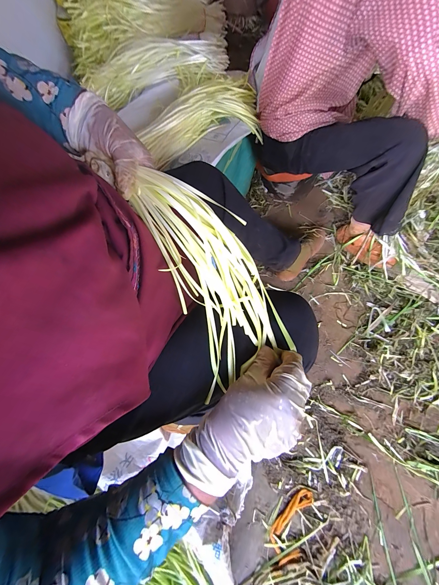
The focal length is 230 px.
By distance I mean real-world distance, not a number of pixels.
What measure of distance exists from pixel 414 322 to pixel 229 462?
75.9 centimetres

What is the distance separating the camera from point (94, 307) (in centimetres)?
17.7

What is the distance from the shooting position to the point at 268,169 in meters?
0.811

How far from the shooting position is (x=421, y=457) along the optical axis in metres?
0.577

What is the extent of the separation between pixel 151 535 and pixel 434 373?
81.1 centimetres

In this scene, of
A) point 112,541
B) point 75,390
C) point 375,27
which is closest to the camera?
point 75,390

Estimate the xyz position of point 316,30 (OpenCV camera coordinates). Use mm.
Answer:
(213, -578, 503)

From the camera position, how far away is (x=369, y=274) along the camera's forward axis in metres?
0.767

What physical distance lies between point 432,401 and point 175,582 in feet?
2.491

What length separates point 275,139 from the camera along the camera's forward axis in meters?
0.655

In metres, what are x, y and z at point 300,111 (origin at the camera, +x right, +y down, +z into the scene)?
(0.207, -0.465, 0.586)

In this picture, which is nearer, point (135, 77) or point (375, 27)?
point (375, 27)

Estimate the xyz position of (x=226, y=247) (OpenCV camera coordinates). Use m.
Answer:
(0.009, -0.055, 0.281)

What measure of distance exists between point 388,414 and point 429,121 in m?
0.698

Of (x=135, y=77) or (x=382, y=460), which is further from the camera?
(x=135, y=77)

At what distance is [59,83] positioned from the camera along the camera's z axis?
0.861ft

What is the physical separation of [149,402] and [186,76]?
0.955 m

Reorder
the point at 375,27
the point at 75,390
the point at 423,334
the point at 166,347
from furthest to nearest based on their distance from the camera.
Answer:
the point at 423,334
the point at 375,27
the point at 166,347
the point at 75,390

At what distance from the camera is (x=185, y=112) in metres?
0.605

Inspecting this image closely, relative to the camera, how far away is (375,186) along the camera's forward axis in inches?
21.64

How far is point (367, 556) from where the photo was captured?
51.0 centimetres

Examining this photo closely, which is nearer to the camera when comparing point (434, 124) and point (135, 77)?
point (434, 124)

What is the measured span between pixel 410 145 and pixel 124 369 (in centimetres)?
65.1
